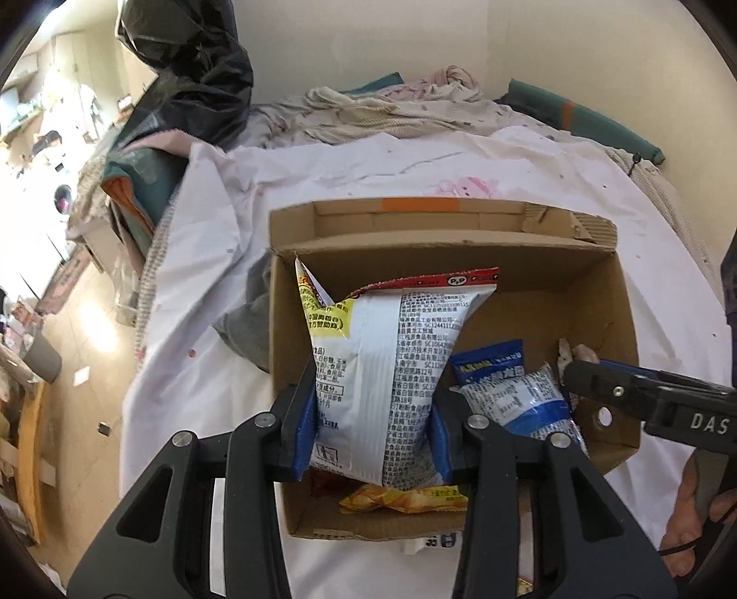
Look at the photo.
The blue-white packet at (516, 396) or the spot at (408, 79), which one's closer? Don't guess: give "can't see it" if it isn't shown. Between the spot at (408, 79) and the blue-white packet at (516, 396), the one that comes first in depth is the blue-white packet at (516, 396).
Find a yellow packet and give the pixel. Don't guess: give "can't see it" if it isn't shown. (406, 498)
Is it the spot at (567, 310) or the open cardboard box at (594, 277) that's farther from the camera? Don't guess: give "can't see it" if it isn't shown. Of the spot at (567, 310) and the open cardboard box at (594, 277), the one sitting further away is the spot at (567, 310).
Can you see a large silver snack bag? Yes.
